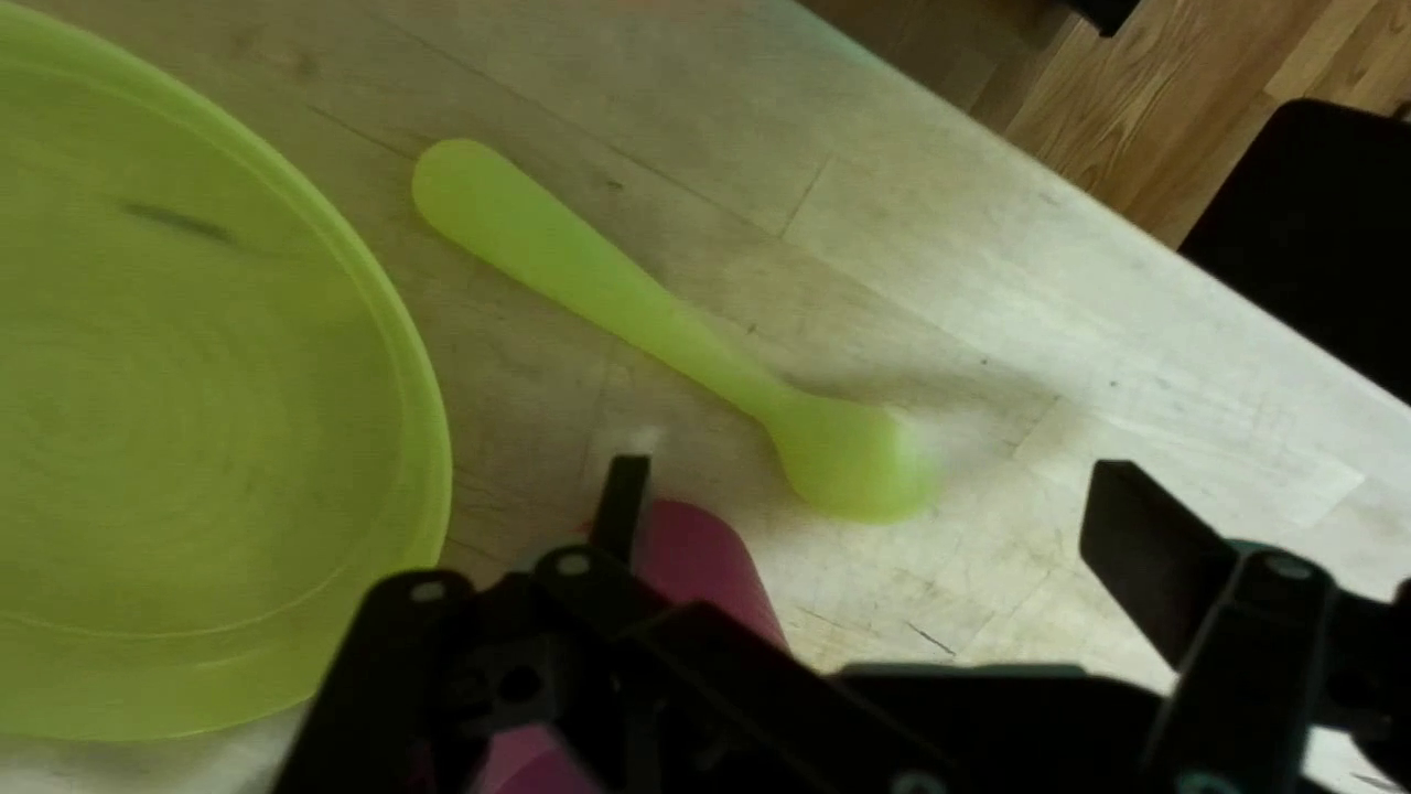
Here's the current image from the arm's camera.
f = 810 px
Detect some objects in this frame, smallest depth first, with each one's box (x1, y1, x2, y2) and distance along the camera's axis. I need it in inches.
1. yellow-green plastic plate: [0, 0, 450, 740]; 7.8 in
2. yellow-green plastic spoon: [413, 140, 939, 524]; 8.5 in
3. black chair: [1180, 100, 1411, 404]; 37.6 in

